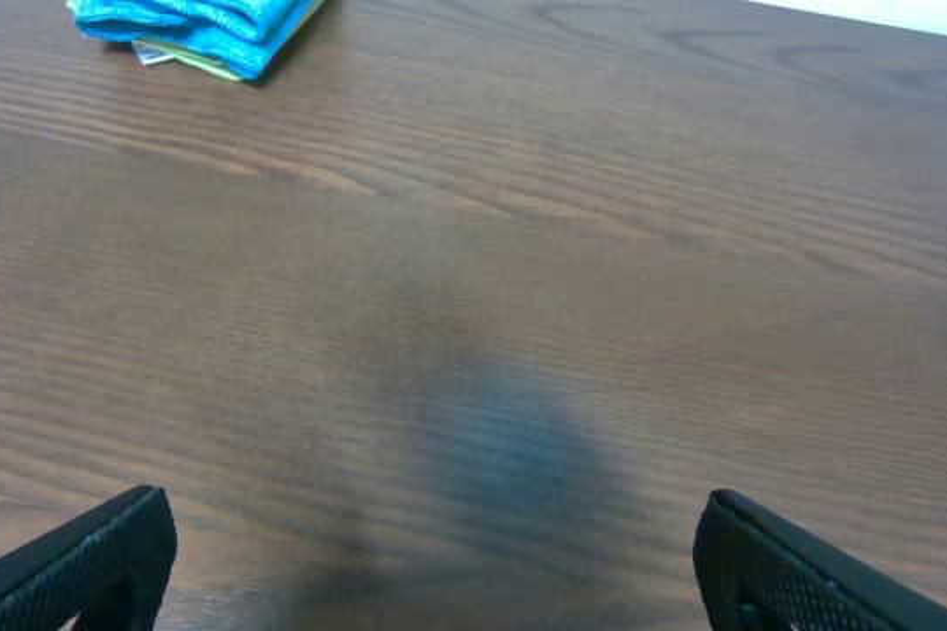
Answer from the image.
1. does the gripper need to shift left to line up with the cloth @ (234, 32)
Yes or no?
yes
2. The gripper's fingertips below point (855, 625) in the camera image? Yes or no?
No.
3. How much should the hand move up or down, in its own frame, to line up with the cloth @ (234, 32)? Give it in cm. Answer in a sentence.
Moving 7.6 cm up aligns it.
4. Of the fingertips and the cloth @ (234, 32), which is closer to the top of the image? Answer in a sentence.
The cloth @ (234, 32) is nearer the top of the image than the fingertips.
